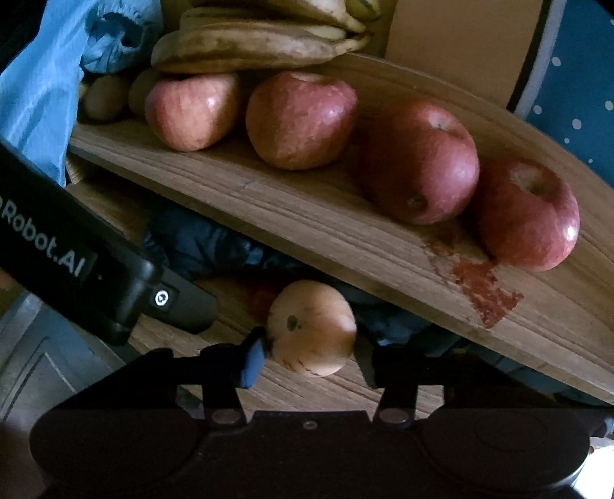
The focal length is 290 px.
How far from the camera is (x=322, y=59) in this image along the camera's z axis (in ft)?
0.412

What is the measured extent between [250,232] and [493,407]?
0.428 feet

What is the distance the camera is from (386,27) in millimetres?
133

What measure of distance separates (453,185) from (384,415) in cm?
10.4

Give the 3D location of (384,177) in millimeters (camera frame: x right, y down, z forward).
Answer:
(35, -42, 131)

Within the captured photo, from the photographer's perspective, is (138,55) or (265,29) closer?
(265,29)

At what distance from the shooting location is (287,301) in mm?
137

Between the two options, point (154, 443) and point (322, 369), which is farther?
point (322, 369)

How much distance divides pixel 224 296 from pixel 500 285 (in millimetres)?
170

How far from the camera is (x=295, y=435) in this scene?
0.050 m

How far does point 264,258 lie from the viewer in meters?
0.157

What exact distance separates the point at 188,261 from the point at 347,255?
0.107 m

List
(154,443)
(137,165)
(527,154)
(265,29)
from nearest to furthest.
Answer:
(154,443) < (265,29) < (527,154) < (137,165)

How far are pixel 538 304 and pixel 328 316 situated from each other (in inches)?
4.85

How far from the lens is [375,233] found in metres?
0.143

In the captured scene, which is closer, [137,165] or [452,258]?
[452,258]

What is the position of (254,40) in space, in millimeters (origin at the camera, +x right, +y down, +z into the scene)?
(-27, -107, 104)

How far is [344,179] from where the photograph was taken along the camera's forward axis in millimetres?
165

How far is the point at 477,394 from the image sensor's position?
0.061m

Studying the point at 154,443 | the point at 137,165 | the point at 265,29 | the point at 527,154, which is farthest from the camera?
the point at 137,165

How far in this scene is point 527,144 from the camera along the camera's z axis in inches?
5.10

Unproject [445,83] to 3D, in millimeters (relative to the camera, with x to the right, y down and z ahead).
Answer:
(81, -110, 134)

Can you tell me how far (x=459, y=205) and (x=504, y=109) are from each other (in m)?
0.086
